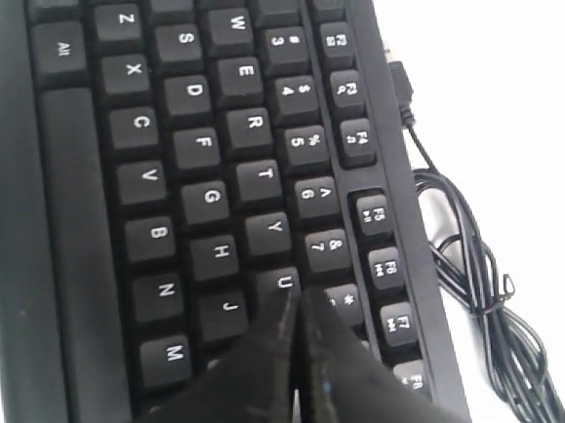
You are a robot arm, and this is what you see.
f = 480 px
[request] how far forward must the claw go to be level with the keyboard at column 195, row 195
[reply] 2.0 in.
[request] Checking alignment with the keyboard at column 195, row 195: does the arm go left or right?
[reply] Left.
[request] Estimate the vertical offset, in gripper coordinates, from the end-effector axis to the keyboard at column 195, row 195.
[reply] Up by 0.9 in.
